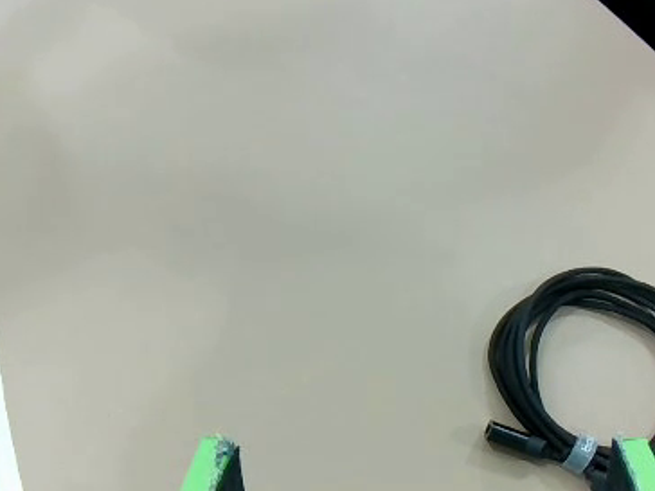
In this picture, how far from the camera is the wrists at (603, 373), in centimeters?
Roughly 35.1 centimeters
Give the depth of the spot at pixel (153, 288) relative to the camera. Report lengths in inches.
Roughly 15.1 inches
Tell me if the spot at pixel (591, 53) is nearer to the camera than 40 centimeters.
No
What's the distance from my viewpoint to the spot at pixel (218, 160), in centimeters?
Roughly 44.9 centimeters
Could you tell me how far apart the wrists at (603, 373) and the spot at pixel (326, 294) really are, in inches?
Roughly 6.7 inches
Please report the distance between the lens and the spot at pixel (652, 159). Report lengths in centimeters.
Roughly 46.6 centimeters
